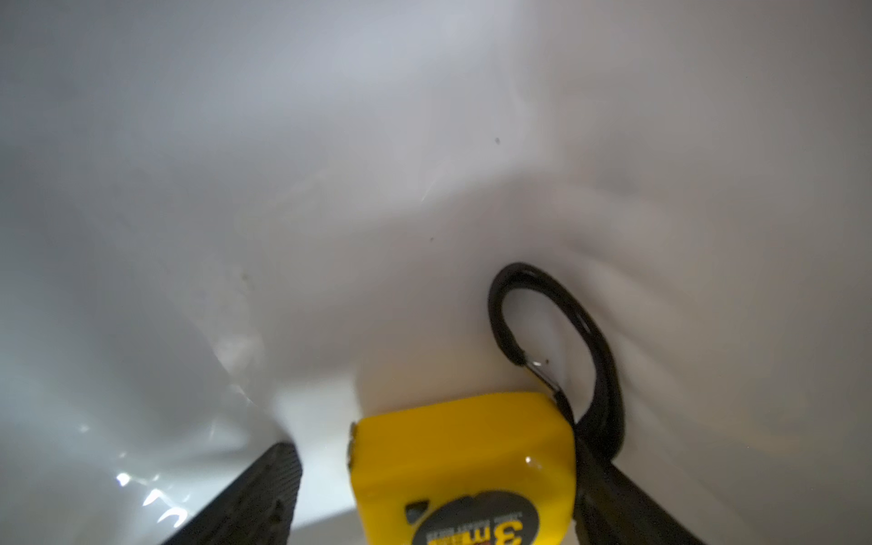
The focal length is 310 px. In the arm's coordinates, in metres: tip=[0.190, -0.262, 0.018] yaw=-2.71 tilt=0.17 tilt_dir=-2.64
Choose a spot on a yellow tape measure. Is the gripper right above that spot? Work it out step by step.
Yellow tape measure: pixel (464, 462)
Where the gripper would land: (431, 457)
Gap right in the picture ≈ 0.007 m
Gap up in the picture ≈ 0.017 m
Picture right, in the arm's axes = (cos(yaw), sin(yaw)) = (cos(-2.71), sin(-2.71)) = (-0.908, -0.418)
Picture up, in the arm's axes = (-sin(yaw), cos(yaw)) = (0.418, -0.908)
Move = gap right × picture right + gap up × picture up = 0.007 × (-0.908, -0.418) + 0.017 × (0.418, -0.908) = (0.001, -0.018) m
New position = tip + move = (0.190, -0.262) + (0.001, -0.018) = (0.191, -0.280) m
Distance to move = √(0.001² + (-0.018)²) = 0.018 m
Lined up (within 0.02 m)? 0.018 < 0.02, so yes
